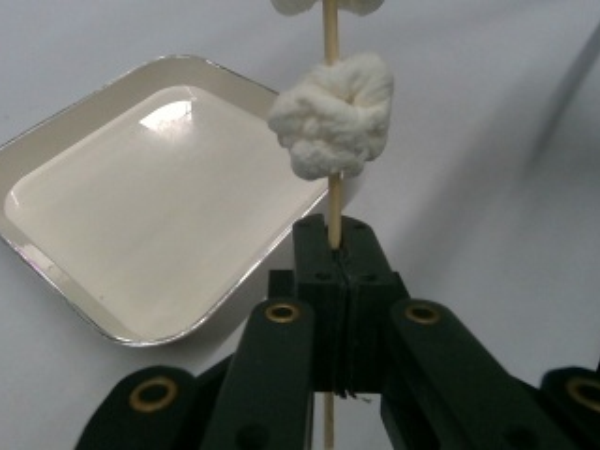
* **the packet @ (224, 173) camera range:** No packet in this image.
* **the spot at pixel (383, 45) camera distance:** 295 millimetres.
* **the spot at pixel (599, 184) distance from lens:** 215 millimetres.
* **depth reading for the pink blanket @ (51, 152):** Not in frame.
